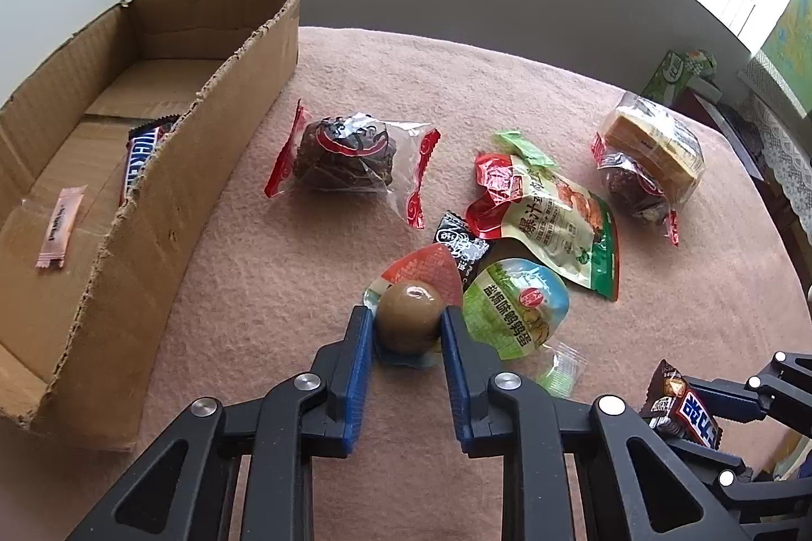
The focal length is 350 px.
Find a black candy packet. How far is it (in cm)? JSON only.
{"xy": [452, 232], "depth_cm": 15.5}
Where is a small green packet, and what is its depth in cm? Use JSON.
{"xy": [518, 301], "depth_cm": 12.6}
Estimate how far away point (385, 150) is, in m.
0.148
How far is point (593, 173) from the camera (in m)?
0.214
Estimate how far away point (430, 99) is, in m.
0.220
